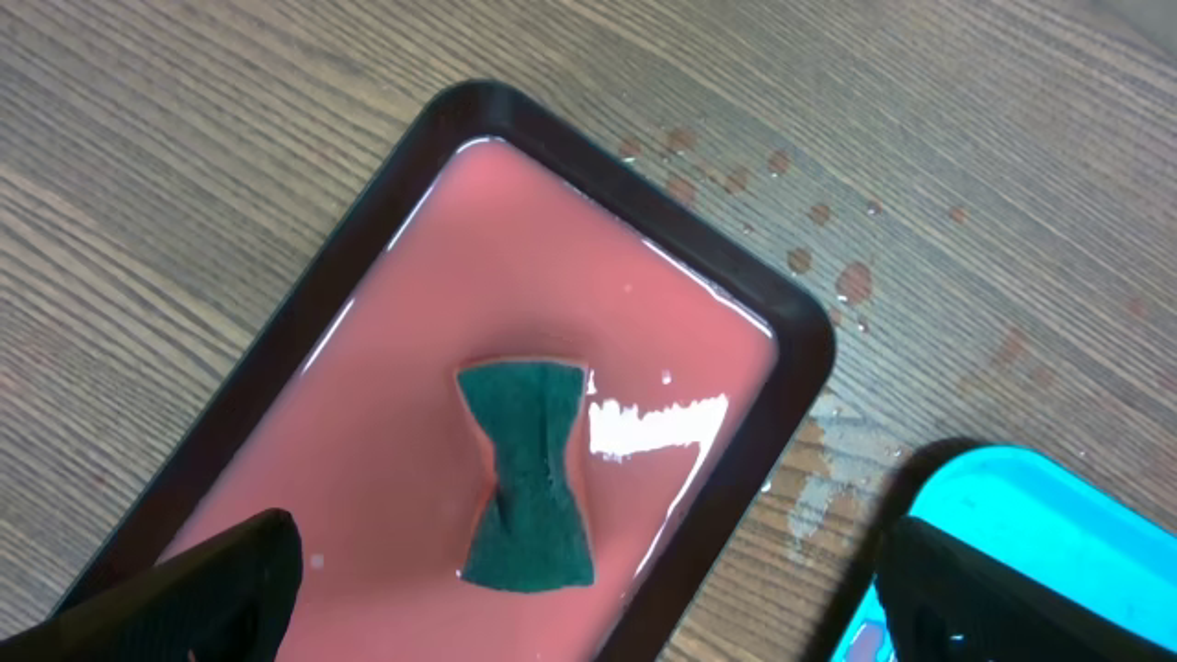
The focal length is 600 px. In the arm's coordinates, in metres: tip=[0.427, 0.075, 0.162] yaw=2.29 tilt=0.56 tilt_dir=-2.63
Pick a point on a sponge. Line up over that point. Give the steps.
Sponge: pixel (528, 473)
Spot straight below the gripper: (541, 453)
Offset right in the picture ≈ -0.005 m
Offset up in the picture ≈ -0.007 m
Picture right, in the arm's axes = (cos(yaw), sin(yaw)) = (cos(2.29), sin(2.29)) = (-0.659, 0.752)
Picture up, in the arm's axes = (-sin(yaw), cos(yaw)) = (-0.752, -0.659)
Move = offset right × picture right + offset up × picture up = -0.005 × (-0.659, 0.752) + (-0.007) × (-0.752, -0.659) = (0.009, 0.001) m
Goal = tip + move = (0.427, 0.075) + (0.009, 0.001) = (0.436, 0.076) m
Length of the move = √(0.009² + 0.001²) = 0.009 m
Lined up to begin with (within 0.02 m)? 0.009 < 0.02, so yes
